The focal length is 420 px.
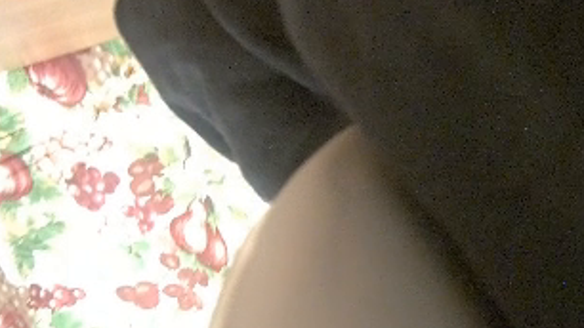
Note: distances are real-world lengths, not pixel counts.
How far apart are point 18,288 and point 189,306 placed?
0.676 ft

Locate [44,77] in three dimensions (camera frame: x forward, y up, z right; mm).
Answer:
(584, 80, -261)

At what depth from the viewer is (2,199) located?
2.024 ft

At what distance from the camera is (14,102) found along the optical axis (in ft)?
1.95

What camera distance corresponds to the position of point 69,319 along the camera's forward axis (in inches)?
24.57

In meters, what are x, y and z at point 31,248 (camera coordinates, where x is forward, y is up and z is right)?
(0.621, -0.105, -0.311)

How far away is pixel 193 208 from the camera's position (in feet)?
1.87

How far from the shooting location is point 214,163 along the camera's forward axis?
1.766 feet

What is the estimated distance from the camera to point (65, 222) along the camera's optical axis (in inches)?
24.03

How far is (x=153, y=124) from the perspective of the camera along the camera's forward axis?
0.57 meters

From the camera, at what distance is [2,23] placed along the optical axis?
0.44 m

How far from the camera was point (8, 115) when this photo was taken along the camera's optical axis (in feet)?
1.96

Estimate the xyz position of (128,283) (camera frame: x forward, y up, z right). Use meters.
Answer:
(0.614, -0.148, -0.206)
